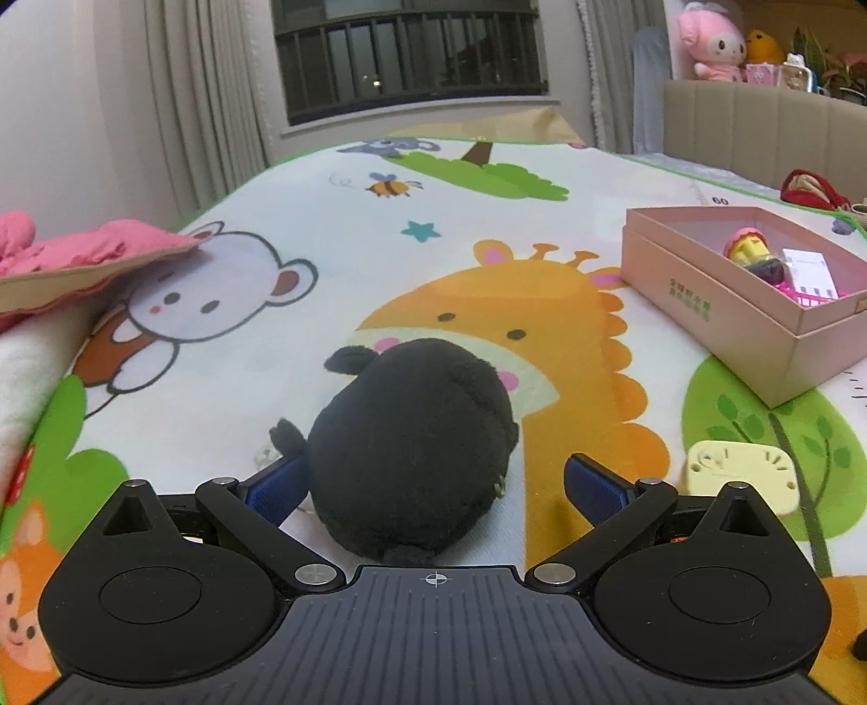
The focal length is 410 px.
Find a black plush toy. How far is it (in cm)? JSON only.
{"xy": [412, 450], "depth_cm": 12.6}
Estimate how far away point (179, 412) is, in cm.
22.8
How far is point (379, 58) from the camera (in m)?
1.643
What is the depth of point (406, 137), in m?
0.652
